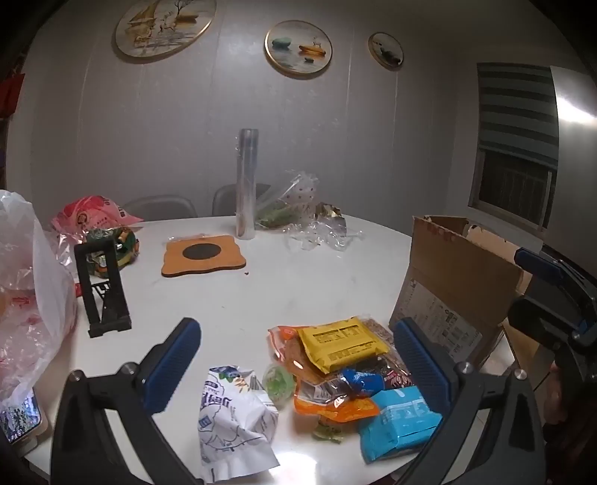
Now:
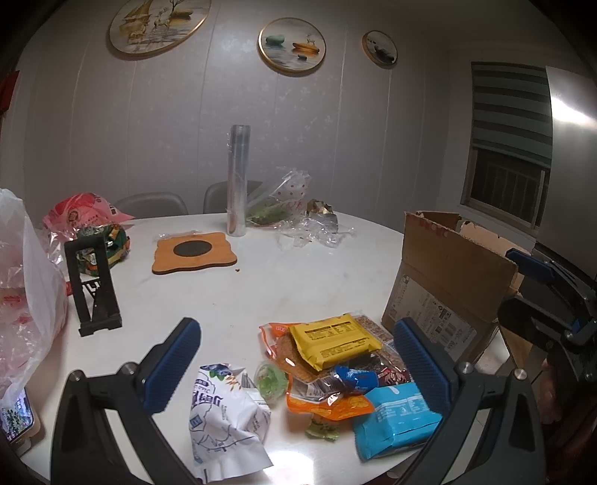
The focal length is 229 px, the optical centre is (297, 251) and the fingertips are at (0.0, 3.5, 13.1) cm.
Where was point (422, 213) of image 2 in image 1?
[430, 217]
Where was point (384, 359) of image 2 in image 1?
[391, 362]
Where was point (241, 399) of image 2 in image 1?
[249, 400]
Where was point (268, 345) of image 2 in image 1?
[276, 348]
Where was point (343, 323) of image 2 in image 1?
[350, 327]
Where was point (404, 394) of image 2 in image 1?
[409, 397]
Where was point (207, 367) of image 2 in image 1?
[217, 369]
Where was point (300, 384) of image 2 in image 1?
[308, 387]
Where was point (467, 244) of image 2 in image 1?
[473, 249]
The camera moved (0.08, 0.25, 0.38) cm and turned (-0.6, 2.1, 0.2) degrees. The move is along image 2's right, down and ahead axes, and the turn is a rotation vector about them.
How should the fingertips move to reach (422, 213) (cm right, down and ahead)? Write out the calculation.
Same point in image 1: (430, 217)
Lens distortion: too large to triangulate
Depth by eye ≈ 26.0 cm
Right of the camera ≈ 16.2 cm
Down from the camera ≈ -4.9 cm
From the fingertips = (right, down, depth) - fingertips = (16.2, -4.9, 26.0) - (0.0, 3.5, 13.1) = (16.2, -8.4, 12.9) cm
Between the fingers? no
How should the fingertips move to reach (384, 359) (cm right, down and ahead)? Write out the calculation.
Same point in image 1: (391, 362)
Lens distortion: too large to triangulate
Depth by eye ≈ 25.5 cm
Right of the camera ≈ 11.3 cm
Down from the camera ≈ 13.8 cm
From the fingertips = (right, down, depth) - fingertips = (11.3, 13.8, 25.5) - (0.0, 3.5, 13.1) = (11.3, 10.3, 12.4) cm
Between the fingers? no
